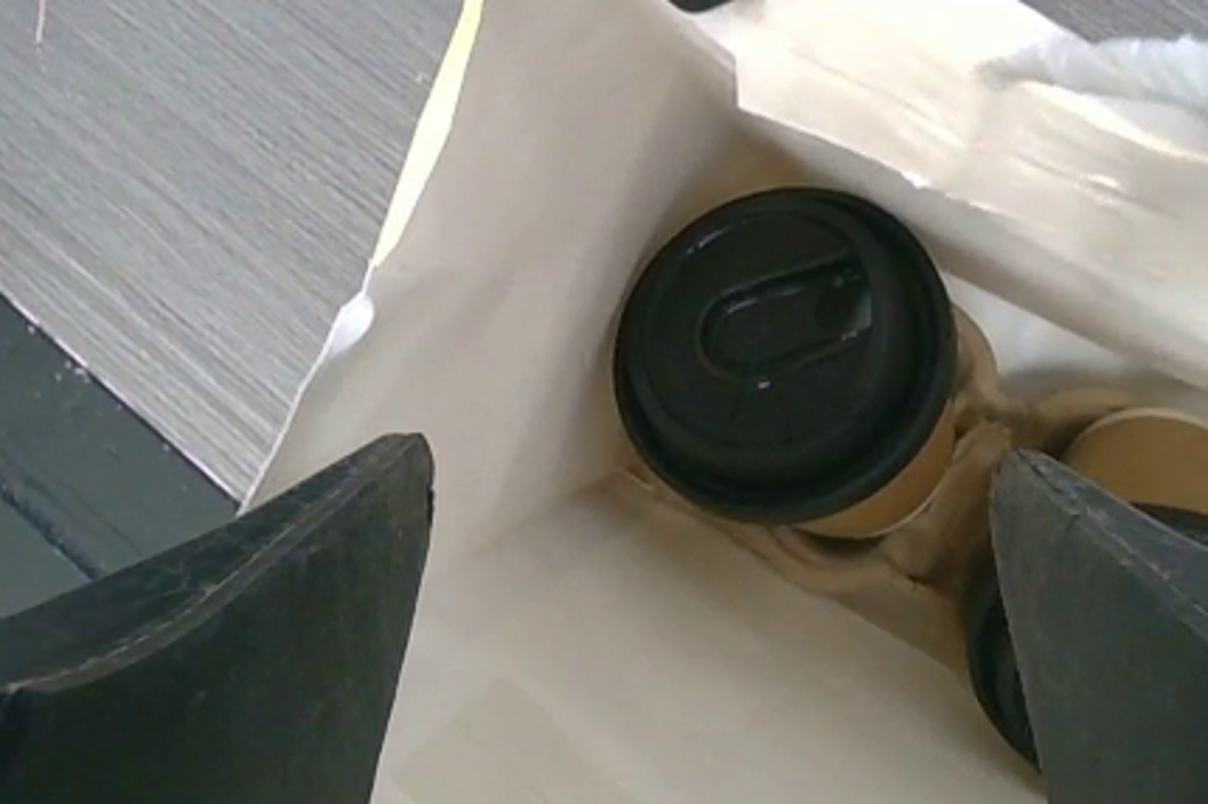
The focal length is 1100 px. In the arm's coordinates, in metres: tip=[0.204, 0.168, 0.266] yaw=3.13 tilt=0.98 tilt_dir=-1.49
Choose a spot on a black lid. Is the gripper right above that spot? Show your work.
Black lid: at (788, 349)
Where the gripper would land: (779, 466)
Offset right in the image ≈ 0.002 m
Offset up in the image ≈ 0.027 m
Image right, in the arm's axes = (cos(yaw), sin(yaw)) = (cos(3.13), sin(3.13)) = (-1.000, 0.012)
Image up, in the arm's axes = (-sin(yaw), cos(yaw)) = (-0.012, -1.000)
Move = offset right × image right + offset up × image up = 0.002 × (-1.000, 0.012) + 0.027 × (-0.012, -1.000) = (-0.002, -0.027) m
Goal = tip + move = (0.204, 0.168) + (-0.002, -0.027) = (0.202, 0.141) m
Length of the move = √((-0.002)² + (-0.027)²) = 0.027 m
Lined up (within 0.02 m)? 0.027 ≥ 0.02, so no
